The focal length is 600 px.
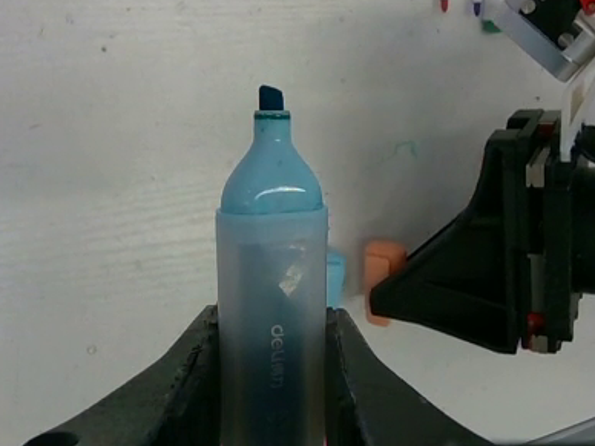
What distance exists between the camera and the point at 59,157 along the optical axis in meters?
0.274

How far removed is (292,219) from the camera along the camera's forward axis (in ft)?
0.394

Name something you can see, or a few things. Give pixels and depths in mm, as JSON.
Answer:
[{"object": "uncapped blue highlighter", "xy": [270, 244], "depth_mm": 120}]

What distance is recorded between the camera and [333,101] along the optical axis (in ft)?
1.035

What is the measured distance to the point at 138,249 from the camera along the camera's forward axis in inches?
11.67

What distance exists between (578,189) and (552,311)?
0.170 ft

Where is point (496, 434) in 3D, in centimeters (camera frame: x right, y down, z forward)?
(14.0, 14.9, 41.6)

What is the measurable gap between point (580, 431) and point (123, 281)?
36.3 centimetres

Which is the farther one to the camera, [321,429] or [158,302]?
[158,302]

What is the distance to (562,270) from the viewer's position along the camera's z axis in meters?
0.235

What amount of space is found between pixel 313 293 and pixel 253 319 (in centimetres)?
1.3

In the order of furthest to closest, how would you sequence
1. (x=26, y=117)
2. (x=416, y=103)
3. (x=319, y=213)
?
1. (x=416, y=103)
2. (x=26, y=117)
3. (x=319, y=213)

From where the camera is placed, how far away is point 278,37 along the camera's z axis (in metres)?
0.298

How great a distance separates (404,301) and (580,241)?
9.6 centimetres

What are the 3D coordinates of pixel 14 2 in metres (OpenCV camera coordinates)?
(-0.119, -0.093, 0.253)

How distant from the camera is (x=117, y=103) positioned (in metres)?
0.277

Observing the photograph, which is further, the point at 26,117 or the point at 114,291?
the point at 114,291

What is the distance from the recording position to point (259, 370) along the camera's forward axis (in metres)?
0.123
